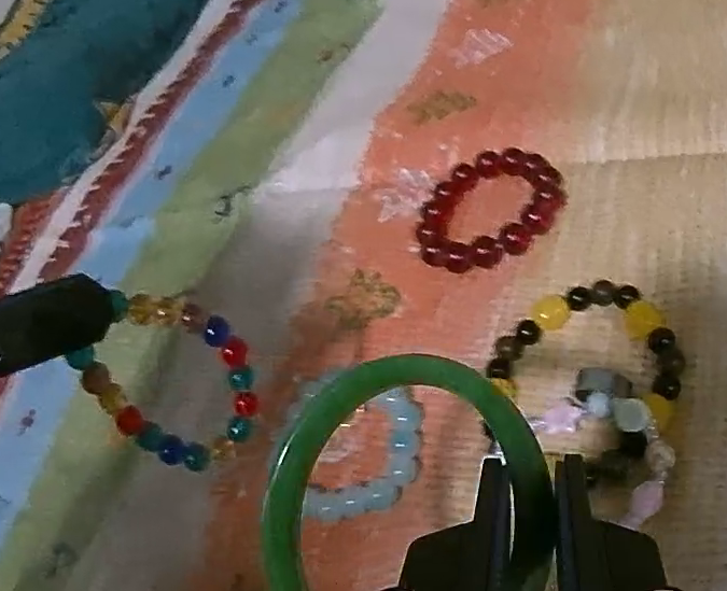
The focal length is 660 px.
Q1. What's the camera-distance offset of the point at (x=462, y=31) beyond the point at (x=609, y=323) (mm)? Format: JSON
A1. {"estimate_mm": 191}

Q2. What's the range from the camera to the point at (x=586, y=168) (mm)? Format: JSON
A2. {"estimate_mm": 283}

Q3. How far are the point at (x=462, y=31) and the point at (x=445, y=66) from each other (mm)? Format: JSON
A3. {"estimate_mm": 41}

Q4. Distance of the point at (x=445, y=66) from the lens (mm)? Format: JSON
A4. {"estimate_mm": 402}

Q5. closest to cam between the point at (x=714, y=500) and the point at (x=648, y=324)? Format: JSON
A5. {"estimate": "point at (x=714, y=500)"}

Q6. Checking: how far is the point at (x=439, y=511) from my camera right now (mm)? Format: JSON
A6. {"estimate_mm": 221}

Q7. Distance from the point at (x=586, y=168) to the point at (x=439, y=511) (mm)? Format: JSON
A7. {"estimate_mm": 165}

